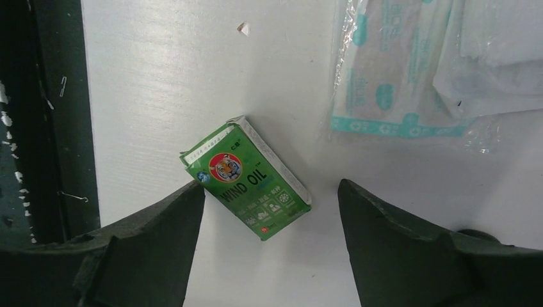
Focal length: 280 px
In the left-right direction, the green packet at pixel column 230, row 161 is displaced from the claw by 2 centimetres to the left.
